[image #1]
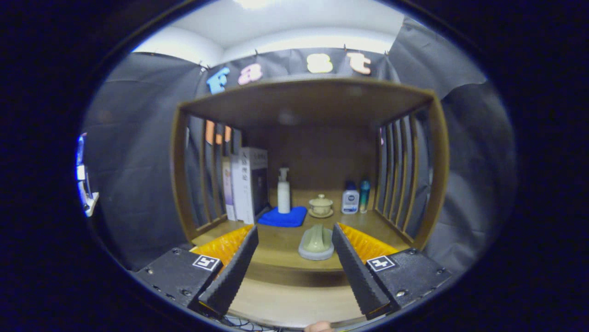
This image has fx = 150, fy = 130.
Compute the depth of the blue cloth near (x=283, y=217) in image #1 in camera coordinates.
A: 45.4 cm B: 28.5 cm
A: 45.4 cm
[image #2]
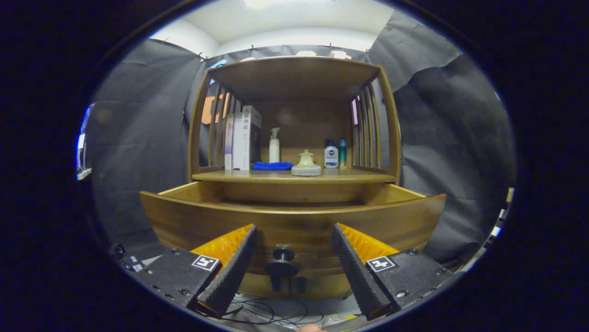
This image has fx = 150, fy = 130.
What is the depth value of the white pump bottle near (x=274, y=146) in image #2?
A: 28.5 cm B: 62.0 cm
B: 62.0 cm
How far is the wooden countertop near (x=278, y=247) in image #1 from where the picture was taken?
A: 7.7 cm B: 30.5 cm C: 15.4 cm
B: 30.5 cm
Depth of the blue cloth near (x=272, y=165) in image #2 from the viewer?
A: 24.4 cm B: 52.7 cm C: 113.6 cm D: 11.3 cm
B: 52.7 cm
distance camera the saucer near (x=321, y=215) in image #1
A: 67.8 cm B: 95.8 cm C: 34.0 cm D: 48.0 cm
D: 48.0 cm
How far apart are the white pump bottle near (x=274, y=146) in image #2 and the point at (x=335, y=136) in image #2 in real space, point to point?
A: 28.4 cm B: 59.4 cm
A: 28.4 cm
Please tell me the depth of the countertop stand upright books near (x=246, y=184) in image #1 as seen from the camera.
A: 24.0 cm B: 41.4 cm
B: 41.4 cm
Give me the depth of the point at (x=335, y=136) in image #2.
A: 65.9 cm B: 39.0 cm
A: 65.9 cm
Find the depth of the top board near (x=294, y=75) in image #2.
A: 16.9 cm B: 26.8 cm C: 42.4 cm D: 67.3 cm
C: 42.4 cm
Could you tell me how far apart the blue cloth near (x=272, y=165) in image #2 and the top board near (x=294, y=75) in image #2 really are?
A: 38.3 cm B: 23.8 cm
A: 38.3 cm
